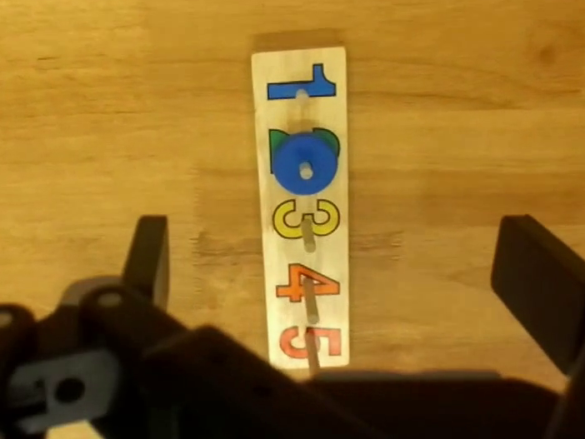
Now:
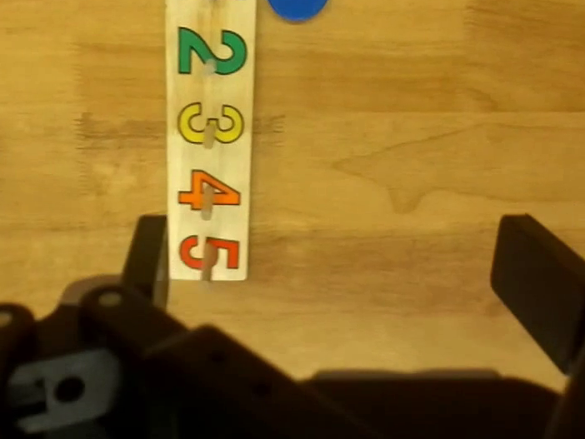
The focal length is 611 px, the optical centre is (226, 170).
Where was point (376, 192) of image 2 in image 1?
[494, 301]
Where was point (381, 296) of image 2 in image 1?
hidden
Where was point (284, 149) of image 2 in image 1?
[402, 262]
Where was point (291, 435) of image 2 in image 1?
on the gripper
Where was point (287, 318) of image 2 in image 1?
hidden
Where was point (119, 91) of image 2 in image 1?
[237, 211]
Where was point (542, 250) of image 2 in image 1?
on the gripper
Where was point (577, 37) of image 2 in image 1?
out of view
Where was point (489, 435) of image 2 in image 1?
on the gripper
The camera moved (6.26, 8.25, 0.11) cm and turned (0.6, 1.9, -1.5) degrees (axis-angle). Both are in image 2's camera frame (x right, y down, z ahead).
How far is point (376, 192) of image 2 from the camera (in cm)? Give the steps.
Match in image 1: (494, 301)
Lens distortion: small
With the camera's turn undone = (494, 301) rotated by (-0.6, -1.9, 1.5) degrees = (467, 312)
Parallax in y = 312 - 192 = 120 px
Pixels from centre = 312 - 170 = 142 px
Depth = (focal length * move down - pixels from centre * move ahead) / parallax = (611 * 8.25 - 142 * 0.11) / 120 = (5040.75 - 15.62) / 120 = 5025.13 / 120 = 41.9 cm
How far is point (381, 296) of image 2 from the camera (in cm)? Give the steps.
Match in image 1: hidden, so can't triangulate
Depth: about 44.1 cm
